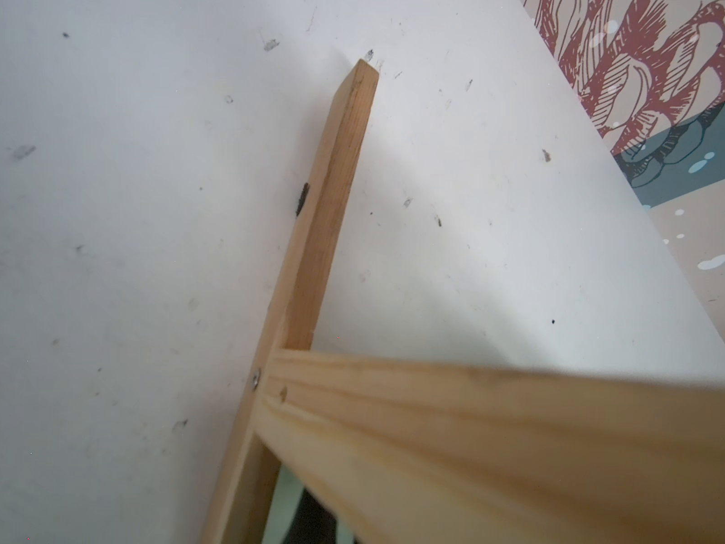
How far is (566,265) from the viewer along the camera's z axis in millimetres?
260

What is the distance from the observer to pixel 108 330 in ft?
0.30

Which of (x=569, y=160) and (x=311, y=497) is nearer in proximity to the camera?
(x=311, y=497)

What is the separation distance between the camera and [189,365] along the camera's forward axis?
10.3 cm

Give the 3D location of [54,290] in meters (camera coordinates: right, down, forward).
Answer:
(-0.093, 0.005, 0.086)

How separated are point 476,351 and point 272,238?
0.13 meters

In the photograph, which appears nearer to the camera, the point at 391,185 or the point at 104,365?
the point at 104,365

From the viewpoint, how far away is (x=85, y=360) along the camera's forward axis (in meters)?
0.09

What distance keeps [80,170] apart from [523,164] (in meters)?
0.27

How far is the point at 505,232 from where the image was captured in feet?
0.72

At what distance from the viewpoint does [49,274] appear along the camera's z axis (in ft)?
0.28

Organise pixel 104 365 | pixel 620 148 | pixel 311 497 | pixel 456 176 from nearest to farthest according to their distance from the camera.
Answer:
pixel 311 497, pixel 104 365, pixel 456 176, pixel 620 148

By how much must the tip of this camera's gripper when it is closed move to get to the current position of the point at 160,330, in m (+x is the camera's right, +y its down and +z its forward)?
(-0.062, -0.030, 0.003)

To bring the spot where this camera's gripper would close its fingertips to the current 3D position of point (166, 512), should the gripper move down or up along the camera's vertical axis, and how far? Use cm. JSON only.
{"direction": "down", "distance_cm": 2.2}

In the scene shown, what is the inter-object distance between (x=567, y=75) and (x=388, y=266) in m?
0.36

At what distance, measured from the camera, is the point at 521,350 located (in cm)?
20.8

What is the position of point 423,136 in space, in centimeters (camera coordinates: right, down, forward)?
(3.7, -7.8, 19.0)

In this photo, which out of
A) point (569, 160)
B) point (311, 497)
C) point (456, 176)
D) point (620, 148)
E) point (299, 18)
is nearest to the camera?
point (311, 497)

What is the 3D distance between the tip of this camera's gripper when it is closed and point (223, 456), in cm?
4.4

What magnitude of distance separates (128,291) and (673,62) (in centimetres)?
48.5

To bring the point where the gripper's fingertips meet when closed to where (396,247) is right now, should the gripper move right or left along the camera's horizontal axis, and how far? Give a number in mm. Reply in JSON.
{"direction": "right", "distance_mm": 24}

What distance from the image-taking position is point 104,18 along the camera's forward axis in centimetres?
10.4

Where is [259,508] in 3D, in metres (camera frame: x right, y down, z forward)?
(-0.029, 0.061, 0.083)

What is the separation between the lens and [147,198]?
0.337 feet

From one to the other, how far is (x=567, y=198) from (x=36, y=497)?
35.7 cm

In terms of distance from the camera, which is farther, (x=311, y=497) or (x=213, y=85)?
(x=213, y=85)

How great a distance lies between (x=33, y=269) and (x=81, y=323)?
2.0 cm
